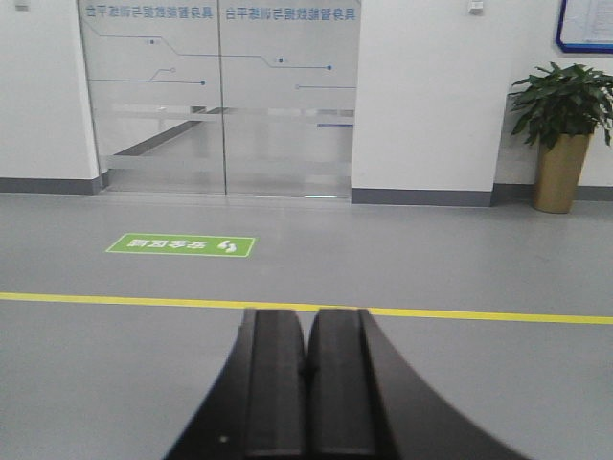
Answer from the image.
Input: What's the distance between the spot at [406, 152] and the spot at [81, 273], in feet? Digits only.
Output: 7.1
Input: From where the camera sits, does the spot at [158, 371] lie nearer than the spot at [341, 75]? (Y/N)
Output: Y
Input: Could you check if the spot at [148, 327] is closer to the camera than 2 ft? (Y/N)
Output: N
